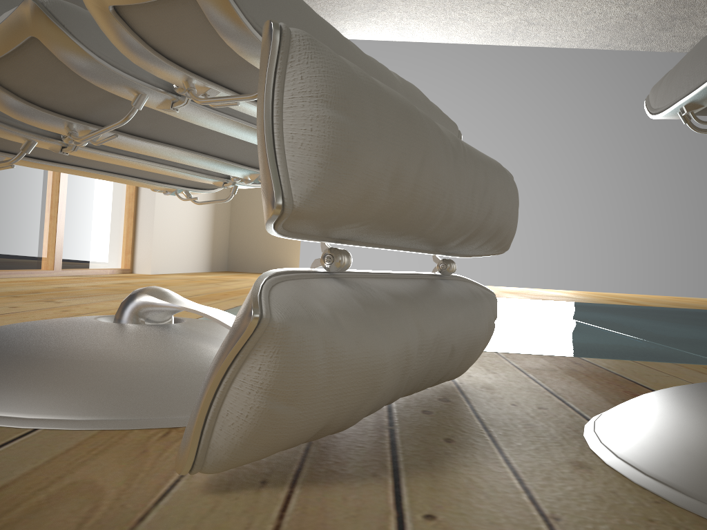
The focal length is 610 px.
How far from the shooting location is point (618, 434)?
1.77 feet

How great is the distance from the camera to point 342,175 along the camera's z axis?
1.26 feet

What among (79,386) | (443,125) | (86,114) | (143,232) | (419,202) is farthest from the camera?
(143,232)

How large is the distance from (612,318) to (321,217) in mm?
2169

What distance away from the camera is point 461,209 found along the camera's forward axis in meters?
0.58

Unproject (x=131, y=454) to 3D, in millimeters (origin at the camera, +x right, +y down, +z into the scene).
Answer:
(-168, 158, 464)

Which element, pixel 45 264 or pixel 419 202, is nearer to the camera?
pixel 419 202

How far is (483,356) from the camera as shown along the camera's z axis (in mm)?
1097

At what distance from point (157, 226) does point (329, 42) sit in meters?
3.92

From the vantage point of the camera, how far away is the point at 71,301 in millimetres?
1733

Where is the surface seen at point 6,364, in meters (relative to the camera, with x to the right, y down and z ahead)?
(-0.33, 0.11, 0.59)

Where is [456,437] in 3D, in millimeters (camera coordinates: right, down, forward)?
(95, 175, 561)

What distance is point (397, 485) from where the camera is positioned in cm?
43

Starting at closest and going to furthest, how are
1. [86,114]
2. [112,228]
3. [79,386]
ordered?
[79,386]
[86,114]
[112,228]

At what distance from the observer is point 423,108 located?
757 mm

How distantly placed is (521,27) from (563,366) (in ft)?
17.6

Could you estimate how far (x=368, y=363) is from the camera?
0.46 m

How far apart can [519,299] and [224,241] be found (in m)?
3.50

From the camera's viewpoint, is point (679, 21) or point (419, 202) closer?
point (419, 202)

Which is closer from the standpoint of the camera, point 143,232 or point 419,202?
point 419,202

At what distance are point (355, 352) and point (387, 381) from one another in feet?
0.22

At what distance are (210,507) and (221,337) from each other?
365 mm

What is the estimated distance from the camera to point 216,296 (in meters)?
2.31
